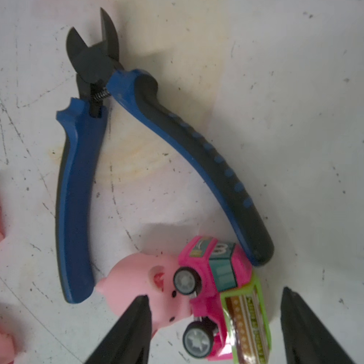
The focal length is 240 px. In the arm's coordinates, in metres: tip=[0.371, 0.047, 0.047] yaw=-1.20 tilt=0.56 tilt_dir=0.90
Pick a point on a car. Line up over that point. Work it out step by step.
Car: at (223, 302)
Going straight down, the gripper lands at: (220, 299)
Gap right in the image ≈ 0.002 m
Gap up in the image ≈ -0.002 m
Image right, in the arm's axes = (cos(yaw), sin(yaw)) = (cos(-1.20), sin(-1.20)) = (0.362, -0.932)
Image up, in the arm's axes = (-sin(yaw), cos(yaw)) = (0.932, 0.362)
Move = gap right × image right + gap up × image up = 0.002 × (0.362, -0.932) + (-0.002) × (0.932, 0.362) = (-0.001, -0.003) m
Goal = tip + move = (0.371, 0.047) + (-0.001, -0.003) = (0.370, 0.044) m
Length of the move = √((-0.001)² + (-0.003)²) = 0.003 m
Lined up before moving (within 0.02 m)? 0.003 < 0.02, so yes
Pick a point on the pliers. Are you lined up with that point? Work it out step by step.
Pliers: at (175, 131)
Going straight down, the gripper lands at: (220, 299)
Gap right in the image ≈ -0.022 m
Gap up in the image ≈ 0.067 m
Image right, in the arm's axes = (cos(yaw), sin(yaw)) = (cos(-1.20), sin(-1.20)) = (0.362, -0.932)
Image up, in the arm's axes = (-sin(yaw), cos(yaw)) = (0.932, 0.362)
Move = gap right × image right + gap up × image up = -0.022 × (0.362, -0.932) + 0.067 × (0.932, 0.362) = (0.054, 0.045) m
Goal = tip + move = (0.371, 0.047) + (0.054, 0.045) = (0.425, 0.092) m
Length of the move = √(0.054² + 0.045²) = 0.070 m
Lined up (within 0.02 m)? 0.070 ≥ 0.02, so no
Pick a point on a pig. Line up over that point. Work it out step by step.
Pig: at (143, 287)
Going straight down, the gripper lands at: (220, 299)
Gap right in the image ≈ -0.037 m
Gap up in the image ≈ -0.001 m
Image right, in the arm's axes = (cos(yaw), sin(yaw)) = (cos(-1.20), sin(-1.20)) = (0.362, -0.932)
Image up, in the arm's axes = (-sin(yaw), cos(yaw)) = (0.932, 0.362)
Move = gap right × image right + gap up × image up = -0.037 × (0.362, -0.932) + (-0.001) × (0.932, 0.362) = (-0.014, 0.034) m
Goal = tip + move = (0.371, 0.047) + (-0.014, 0.034) = (0.357, 0.081) m
Length of the move = √((-0.014)² + 0.034²) = 0.037 m
Lined up before moving (within 0.02 m)? 0.037 ≥ 0.02, so no
